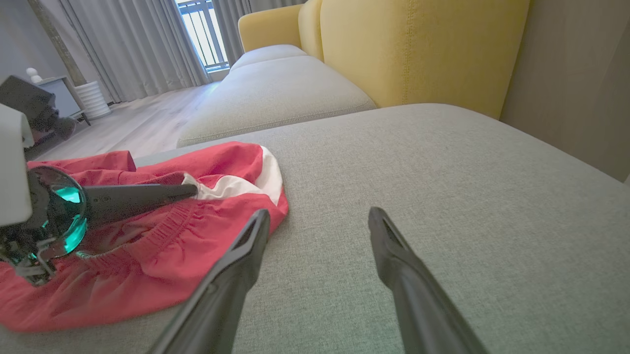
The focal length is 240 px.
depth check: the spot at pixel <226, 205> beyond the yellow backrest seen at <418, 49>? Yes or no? no
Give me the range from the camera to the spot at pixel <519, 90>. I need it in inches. It's about 23.1 inches away.
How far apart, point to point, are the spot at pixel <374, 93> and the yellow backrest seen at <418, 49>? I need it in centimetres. My estimate is 18.9 centimetres.
